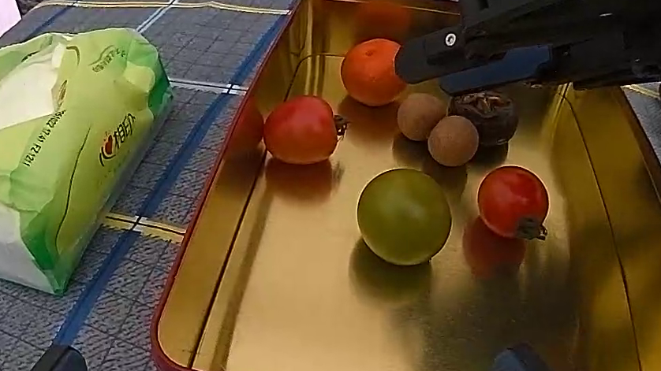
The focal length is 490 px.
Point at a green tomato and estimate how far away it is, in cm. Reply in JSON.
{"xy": [403, 217], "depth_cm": 17.3}
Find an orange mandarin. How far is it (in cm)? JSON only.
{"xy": [373, 69], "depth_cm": 24.4}
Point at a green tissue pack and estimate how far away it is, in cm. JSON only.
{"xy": [34, 160], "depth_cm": 16.5}
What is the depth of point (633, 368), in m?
0.15
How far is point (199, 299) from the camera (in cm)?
16.2
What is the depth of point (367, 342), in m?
0.17
